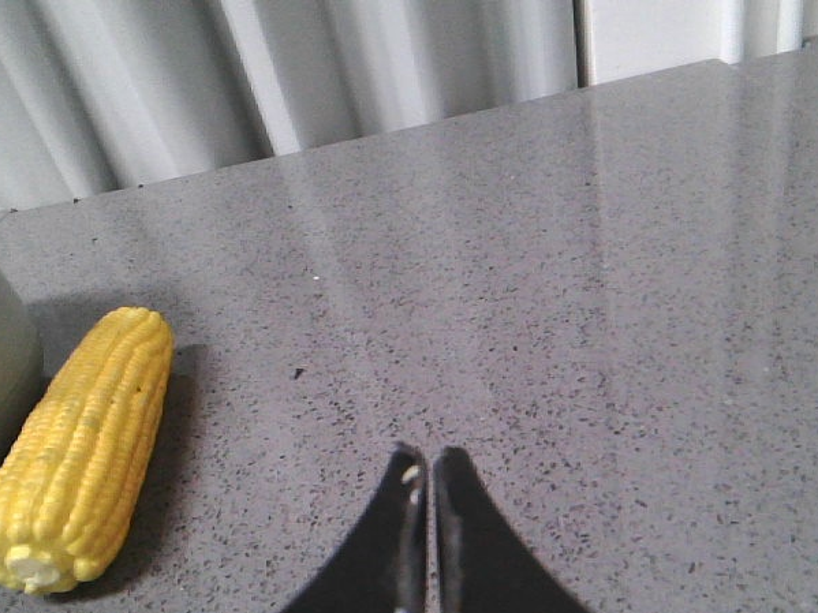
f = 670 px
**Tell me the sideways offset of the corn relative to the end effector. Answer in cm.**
left by 12.8 centimetres

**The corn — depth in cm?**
23.8 centimetres

